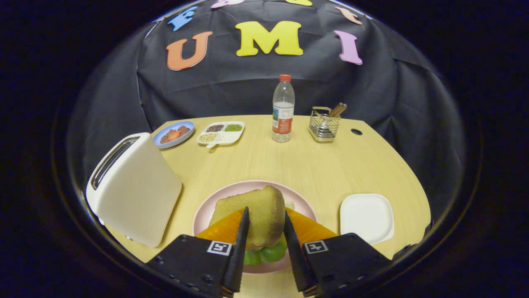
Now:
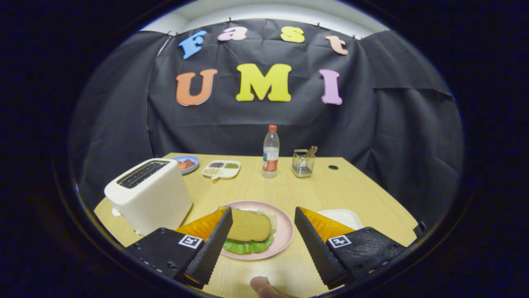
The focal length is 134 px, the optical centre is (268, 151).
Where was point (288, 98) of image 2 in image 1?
[300, 52]
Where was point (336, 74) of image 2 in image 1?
[353, 37]
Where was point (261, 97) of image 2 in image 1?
[267, 51]
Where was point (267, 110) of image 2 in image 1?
[275, 64]
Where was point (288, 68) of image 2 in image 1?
[297, 24]
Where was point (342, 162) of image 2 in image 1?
[365, 126]
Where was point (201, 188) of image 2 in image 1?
[195, 162]
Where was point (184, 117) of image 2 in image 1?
[177, 82]
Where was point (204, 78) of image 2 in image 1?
[197, 41]
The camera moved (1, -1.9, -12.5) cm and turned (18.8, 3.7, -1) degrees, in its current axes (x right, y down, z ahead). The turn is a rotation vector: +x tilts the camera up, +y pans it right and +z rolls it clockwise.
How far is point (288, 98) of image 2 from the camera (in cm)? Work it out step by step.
Match in image 1: (300, 52)
Lens distortion: too large to triangulate
Depth ≈ 81.1 cm
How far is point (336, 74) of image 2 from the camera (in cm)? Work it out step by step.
Match in image 1: (353, 37)
Lens distortion: too large to triangulate
Depth ≈ 72.2 cm
